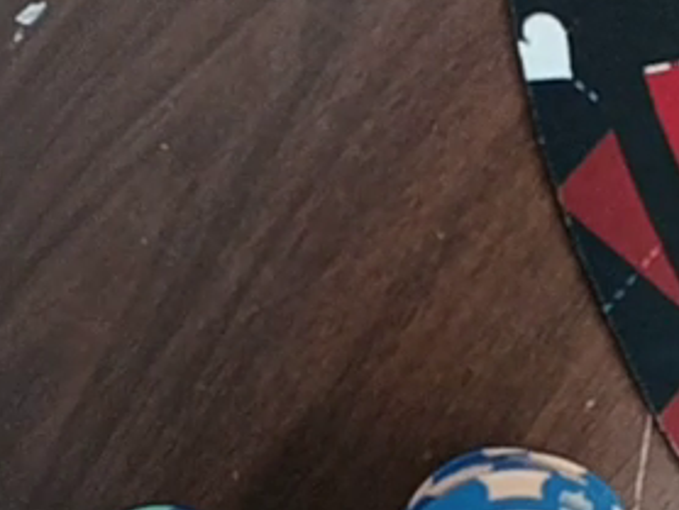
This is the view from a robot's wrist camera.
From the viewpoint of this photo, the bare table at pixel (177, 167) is 17.5 cm away.
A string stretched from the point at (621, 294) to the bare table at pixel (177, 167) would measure 9.6 cm.
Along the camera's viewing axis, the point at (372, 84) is 16.8 cm out.
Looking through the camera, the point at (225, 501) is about 16.1 cm away.
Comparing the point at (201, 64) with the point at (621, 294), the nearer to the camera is the point at (621, 294).
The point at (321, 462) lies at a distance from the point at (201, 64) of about 8.9 cm.
